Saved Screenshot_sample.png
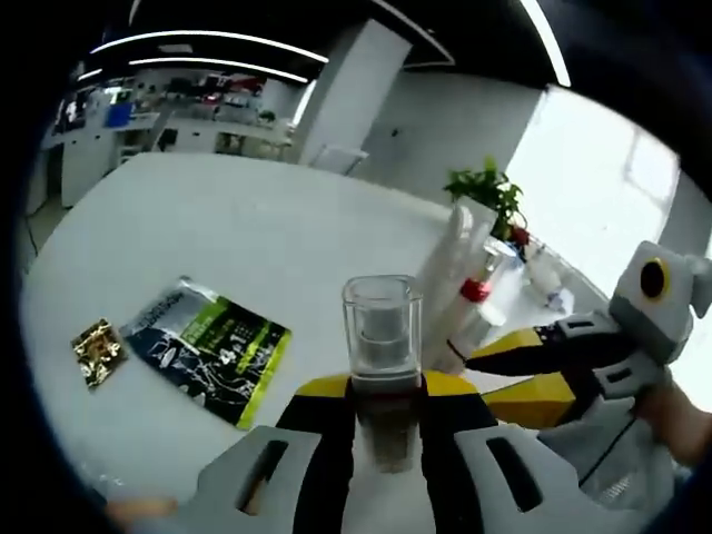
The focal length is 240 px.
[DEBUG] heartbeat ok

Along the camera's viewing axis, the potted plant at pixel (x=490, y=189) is 0.873 m out.
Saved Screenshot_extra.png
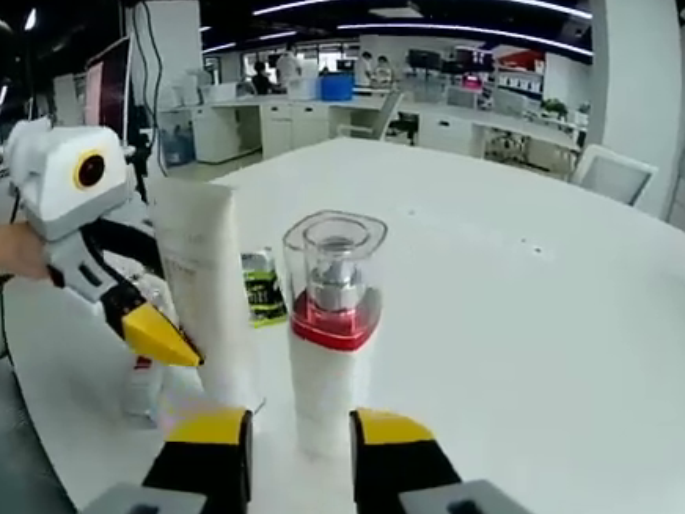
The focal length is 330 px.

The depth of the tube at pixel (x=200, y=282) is 0.154 m.
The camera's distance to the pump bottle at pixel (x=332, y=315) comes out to 0.145 m.
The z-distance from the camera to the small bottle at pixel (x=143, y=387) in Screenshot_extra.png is 0.209 m.
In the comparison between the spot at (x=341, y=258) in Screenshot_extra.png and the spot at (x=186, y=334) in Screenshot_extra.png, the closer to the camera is the spot at (x=341, y=258) in Screenshot_extra.png.
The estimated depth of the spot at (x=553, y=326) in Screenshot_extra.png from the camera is 0.320 m.
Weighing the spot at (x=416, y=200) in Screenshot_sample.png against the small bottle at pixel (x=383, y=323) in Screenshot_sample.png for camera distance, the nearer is the small bottle at pixel (x=383, y=323) in Screenshot_sample.png.
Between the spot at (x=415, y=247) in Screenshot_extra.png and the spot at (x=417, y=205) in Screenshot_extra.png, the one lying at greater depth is the spot at (x=417, y=205) in Screenshot_extra.png.
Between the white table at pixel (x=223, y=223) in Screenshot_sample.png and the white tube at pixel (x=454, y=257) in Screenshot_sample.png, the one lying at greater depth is the white table.
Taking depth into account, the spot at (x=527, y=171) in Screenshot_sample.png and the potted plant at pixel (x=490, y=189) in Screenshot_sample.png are 1.653 m apart.
